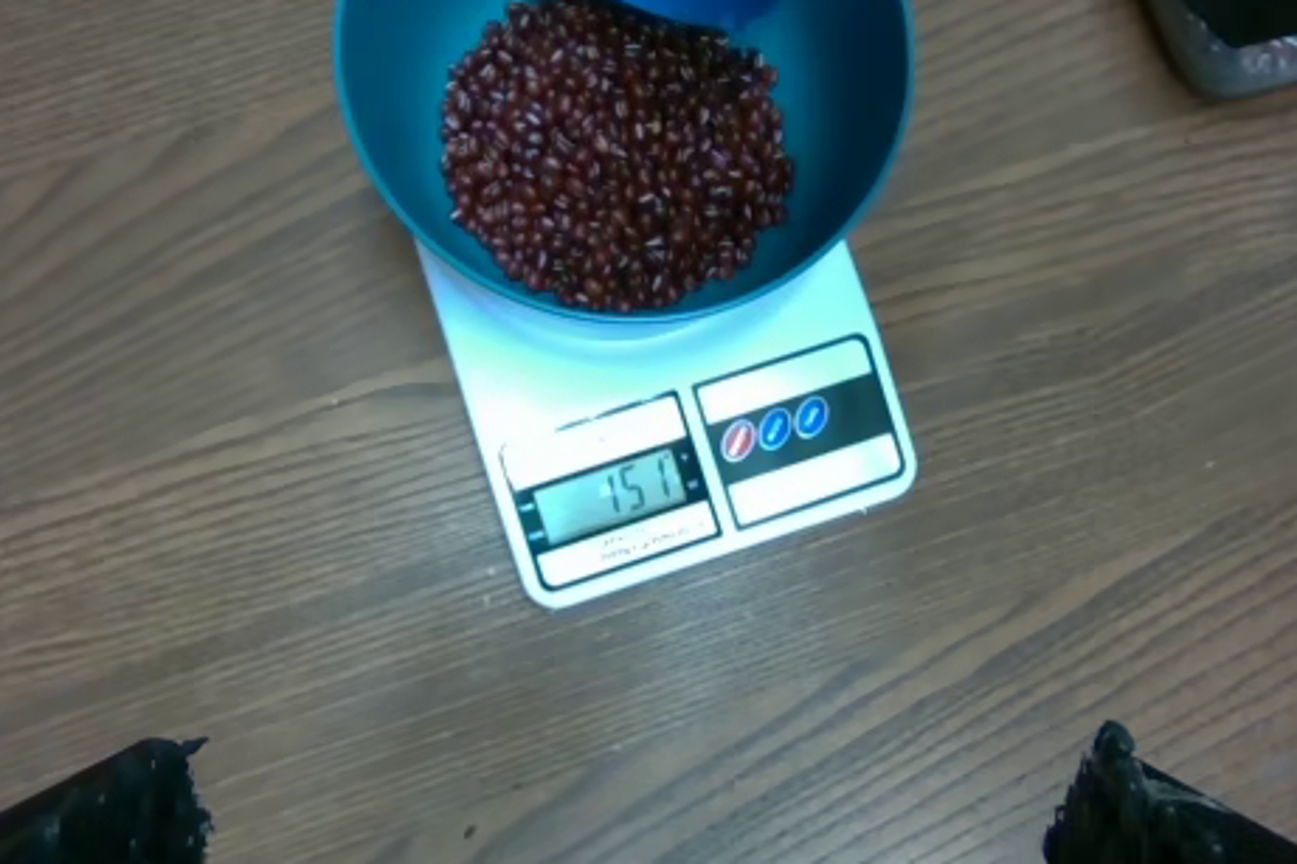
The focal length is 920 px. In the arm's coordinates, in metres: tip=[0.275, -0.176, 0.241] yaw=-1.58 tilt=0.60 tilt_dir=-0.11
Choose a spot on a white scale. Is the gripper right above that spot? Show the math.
White scale: at (690, 437)
Spot straight below the gripper: (595, 658)
Offset right in the image ≈ 0.033 m
Offset up in the image ≈ 0.080 m
Image right, in the arm's axes = (cos(yaw), sin(yaw)) = (cos(-1.58), sin(-1.58)) = (-0.009, -1.000)
Image up, in the arm's axes = (-sin(yaw), cos(yaw)) = (1.000, -0.009)
Move = offset right × image right + offset up × image up = 0.033 × (-0.009, -1.000) + 0.080 × (1.000, -0.009) = (0.080, -0.034) m
Goal = tip + move = (0.275, -0.176) + (0.080, -0.034) = (0.355, -0.210) m
Distance to move = √(0.080² + (-0.034)²) = 0.087 m
Lined up (within 0.02 m)? 0.087 ≥ 0.02, so no
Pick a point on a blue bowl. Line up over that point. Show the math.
Blue bowl: at (414, 7)
Spot straight below the gripper: (595, 658)
Offset right in the image ≈ -0.063 m
Offset up in the image ≈ 0.208 m
Image right, in the arm's axes = (cos(yaw), sin(yaw)) = (cos(-1.58), sin(-1.58)) = (-0.009, -1.000)
Image up, in the arm's axes = (-sin(yaw), cos(yaw)) = (1.000, -0.009)
Move = offset right × image right + offset up × image up = -0.063 × (-0.009, -1.000) + 0.208 × (1.000, -0.009) = (0.209, 0.061) m
Goal = tip + move = (0.275, -0.176) + (0.209, 0.061) = (0.484, -0.115) m
Distance to move = √(0.209² + 0.061²) = 0.218 m
Already lined up (within 0.02 m)? 0.218 ≥ 0.02, so no
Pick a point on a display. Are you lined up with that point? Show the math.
Display: at (628, 488)
Spot straight below the gripper: (595, 658)
Offset right in the image ≈ 0.010 m
Offset up in the image ≈ 0.062 m
Image right, in the arm's axes = (cos(yaw), sin(yaw)) = (cos(-1.58), sin(-1.58)) = (-0.009, -1.000)
Image up, in the arm's axes = (-sin(yaw), cos(yaw)) = (1.000, -0.009)
Move = offset right × image right + offset up × image up = 0.010 × (-0.009, -1.000) + 0.062 × (1.000, -0.009) = (0.062, -0.011) m
Goal = tip + move = (0.275, -0.176) + (0.062, -0.011) = (0.337, -0.187) m
Distance to move = √(0.062² + (-0.011)²) = 0.063 m
Lined up (within 0.02 m)? 0.063 ≥ 0.02, so no
